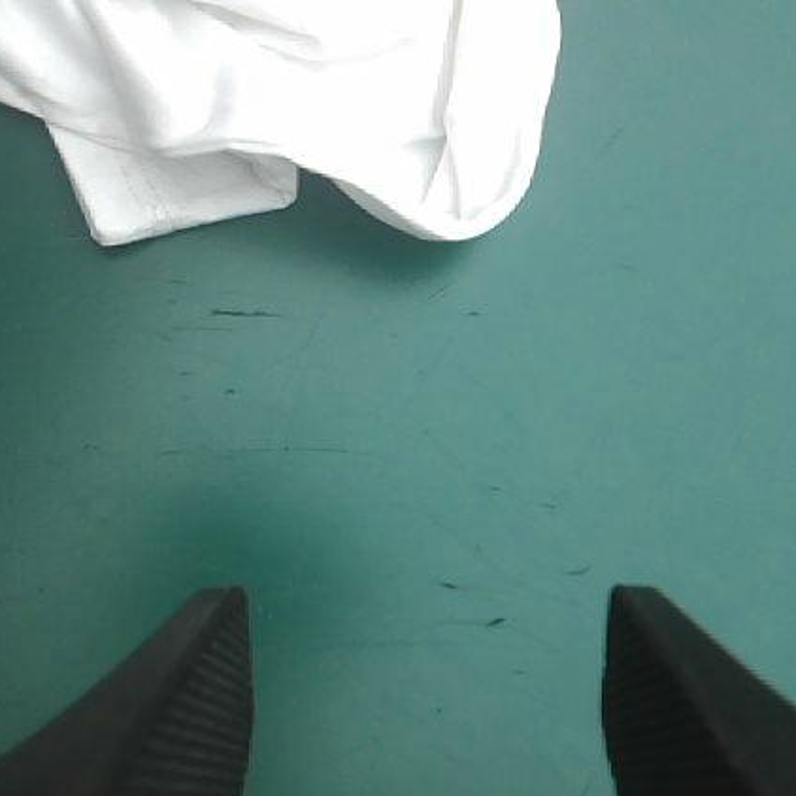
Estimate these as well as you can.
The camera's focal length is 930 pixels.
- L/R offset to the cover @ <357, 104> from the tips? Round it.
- I'd say 2 cm left.
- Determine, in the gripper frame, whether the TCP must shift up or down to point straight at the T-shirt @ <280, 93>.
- It's up in the gripper's frame.
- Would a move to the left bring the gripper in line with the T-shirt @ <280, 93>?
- Yes.
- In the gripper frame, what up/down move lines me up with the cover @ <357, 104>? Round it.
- It's 6 cm up.
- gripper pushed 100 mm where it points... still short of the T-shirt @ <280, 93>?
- Yes.
